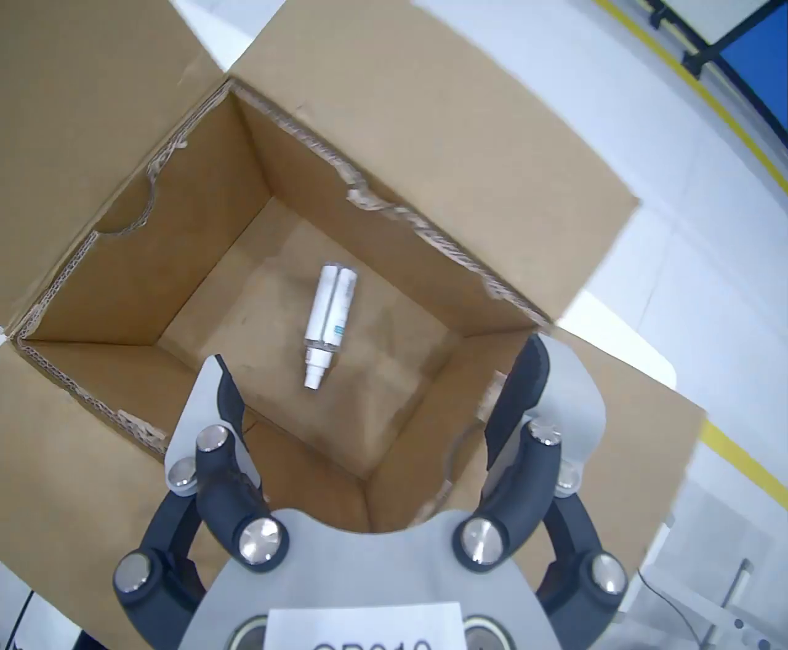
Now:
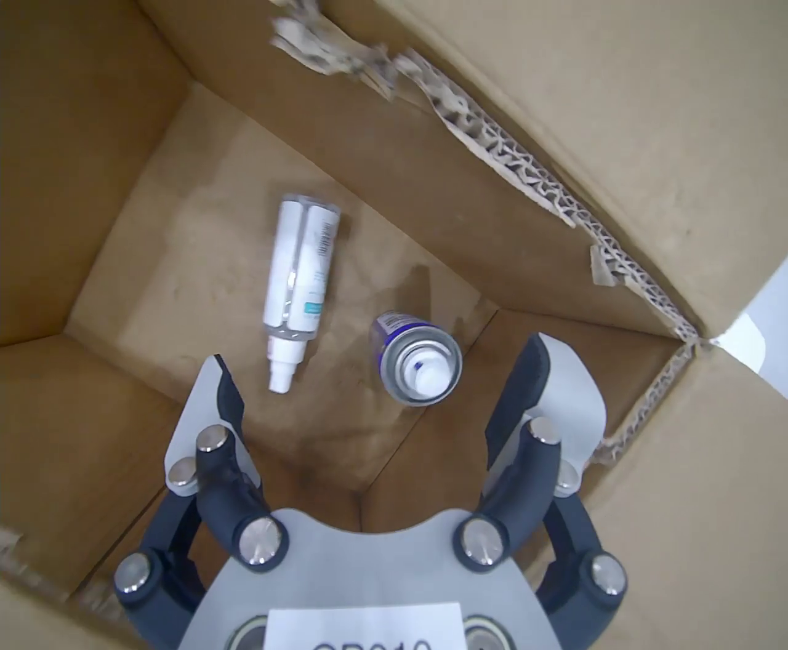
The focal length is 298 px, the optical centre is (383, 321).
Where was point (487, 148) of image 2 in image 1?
[434, 240]
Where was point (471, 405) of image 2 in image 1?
[443, 396]
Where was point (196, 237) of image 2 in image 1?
[262, 286]
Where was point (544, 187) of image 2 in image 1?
[459, 255]
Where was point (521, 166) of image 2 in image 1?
[450, 247]
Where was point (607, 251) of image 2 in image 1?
[490, 281]
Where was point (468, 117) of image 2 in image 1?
[426, 228]
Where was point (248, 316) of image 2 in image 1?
[292, 338]
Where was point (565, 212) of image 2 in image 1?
[468, 265]
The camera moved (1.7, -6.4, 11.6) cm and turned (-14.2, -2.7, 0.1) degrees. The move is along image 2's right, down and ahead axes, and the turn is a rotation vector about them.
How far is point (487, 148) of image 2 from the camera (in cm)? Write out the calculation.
In image 1: (434, 240)
Lens distortion: too large to triangulate
Depth by eye ≈ 9.1 cm
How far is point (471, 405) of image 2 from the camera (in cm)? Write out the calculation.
In image 1: (443, 396)
Lens distortion: small
Corrected for the turn = (443, 396) rotated by (14.2, 2.7, -0.1) degrees = (456, 321)
Parallax in y = 321 - 405 = -84 px
Pixels from centre = 321 - 321 = 0 px
Depth = (focal length * move down - pixels from centre * move ahead) / parallax = (298 * (-6.4) - 0 * 11.6) / (-84) = (-1907.2 - 0) / (-84) = -1907.2 / (-84) = 22.7 cm
